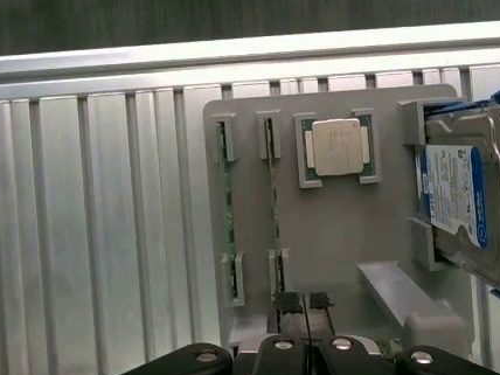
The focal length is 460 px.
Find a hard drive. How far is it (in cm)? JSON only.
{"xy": [488, 155], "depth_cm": 24.8}
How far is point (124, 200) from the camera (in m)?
0.38
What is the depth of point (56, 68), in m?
0.38
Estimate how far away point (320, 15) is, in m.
1.24
